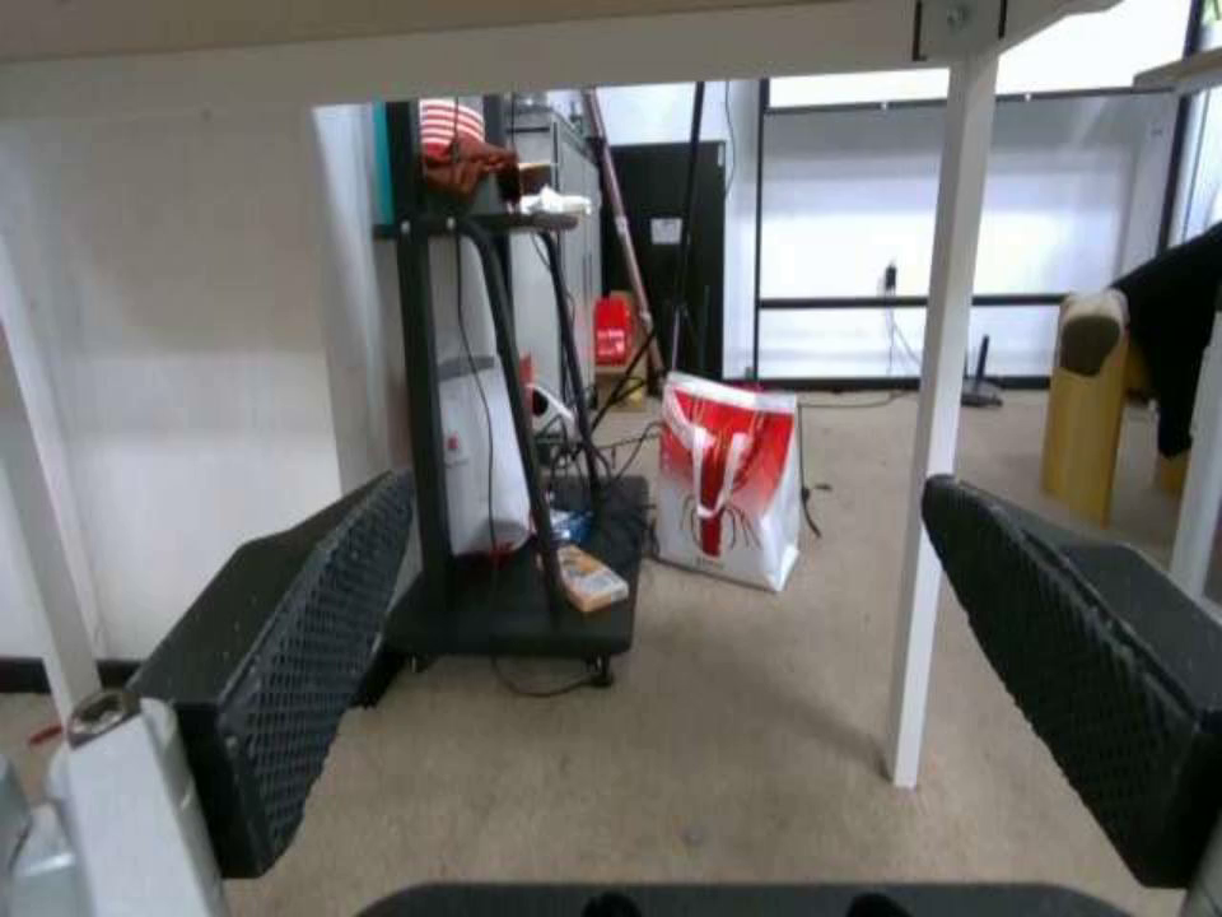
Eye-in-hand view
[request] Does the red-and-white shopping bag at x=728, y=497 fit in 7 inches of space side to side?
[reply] Nope
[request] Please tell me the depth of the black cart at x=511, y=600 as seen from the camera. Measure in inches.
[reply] Maybe 43.7 inches.
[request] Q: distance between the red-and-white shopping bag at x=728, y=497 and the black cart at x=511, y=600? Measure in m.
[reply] My estimate is 0.466 metres.
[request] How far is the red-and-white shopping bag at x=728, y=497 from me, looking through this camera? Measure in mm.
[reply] Roughly 1269 millimetres.
